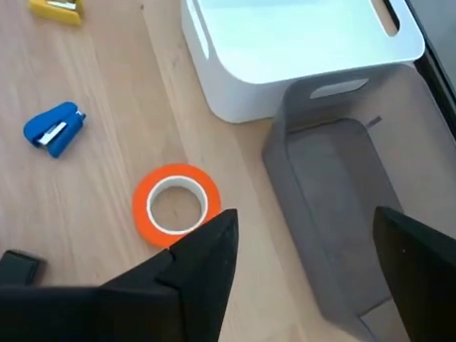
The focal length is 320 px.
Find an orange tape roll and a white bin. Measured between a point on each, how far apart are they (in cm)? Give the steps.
Orange tape roll: at (178, 174), depth ≈ 23.6 cm
White bin: at (274, 35), depth ≈ 33.5 cm
Difference across the image ≈ 16.0 cm
Depth difference = 33.5 − 23.6 = 9.9 cm
Distance = √(difference across the image² + depth difference²) = √(16.0² + 9.9²) = 18.8 cm
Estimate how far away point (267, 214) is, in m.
0.275
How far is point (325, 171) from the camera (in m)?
0.308
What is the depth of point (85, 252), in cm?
22.2
